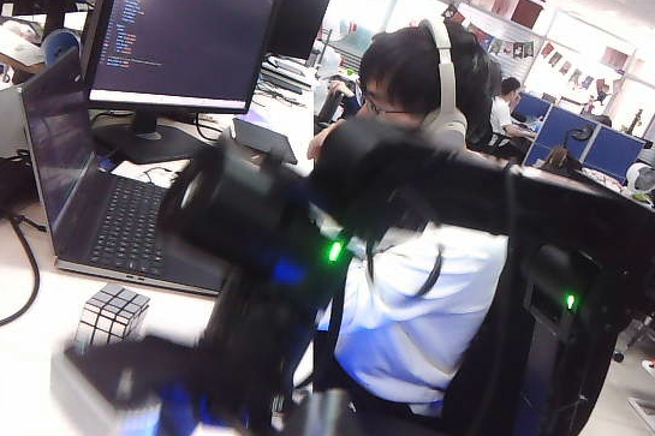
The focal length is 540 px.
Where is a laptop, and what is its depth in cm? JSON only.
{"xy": [100, 214], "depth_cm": 94.1}
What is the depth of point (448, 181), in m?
0.340
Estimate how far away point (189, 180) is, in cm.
30.2
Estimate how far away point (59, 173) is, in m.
0.841
